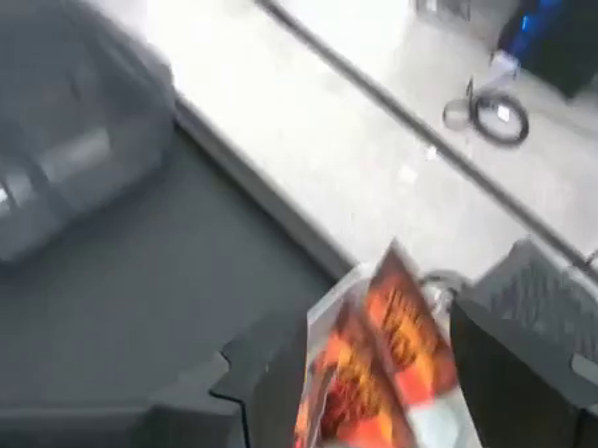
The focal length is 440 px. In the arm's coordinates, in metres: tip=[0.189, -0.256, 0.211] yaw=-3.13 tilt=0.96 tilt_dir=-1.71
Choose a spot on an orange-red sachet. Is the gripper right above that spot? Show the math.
Orange-red sachet: at (396, 305)
Spot straight below the gripper: (288, 447)
Offset right in the picture ≈ 0.047 m
Offset up in the picture ≈ 0.061 m
Picture right, in the arm's axes = (cos(yaw), sin(yaw)) = (cos(-3.13), sin(-3.13)) = (-1.000, -0.012)
Picture up, in the arm's axes = (-sin(yaw), cos(yaw)) = (0.012, -1.000)
Move = offset right × picture right + offset up × picture up = 0.047 × (-1.000, -0.012) + 0.061 × (0.012, -1.000) = (-0.046, -0.062) m
Target = tip + move = (0.189, -0.256) + (-0.046, -0.062) = (0.143, -0.318) m
Length of the move = √((-0.046)² + (-0.062)²) = 0.077 m
Lined up (within 0.02 m)? 0.077 ≥ 0.02, so no
